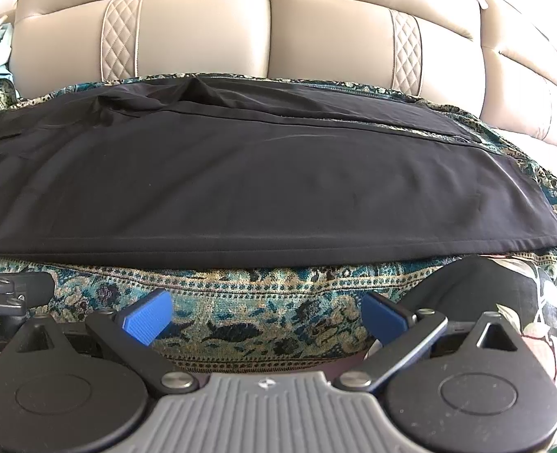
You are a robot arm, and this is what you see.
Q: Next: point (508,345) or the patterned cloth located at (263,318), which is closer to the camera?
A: point (508,345)
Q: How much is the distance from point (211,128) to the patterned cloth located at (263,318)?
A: 22.9 cm
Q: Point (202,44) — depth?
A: 55.4 cm
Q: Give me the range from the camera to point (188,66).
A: 56.9 cm
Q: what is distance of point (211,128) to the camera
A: 33.8 cm
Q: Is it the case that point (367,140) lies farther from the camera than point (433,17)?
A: nope
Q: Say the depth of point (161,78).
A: 53.5 cm
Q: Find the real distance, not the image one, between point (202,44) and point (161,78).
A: 11.7 cm
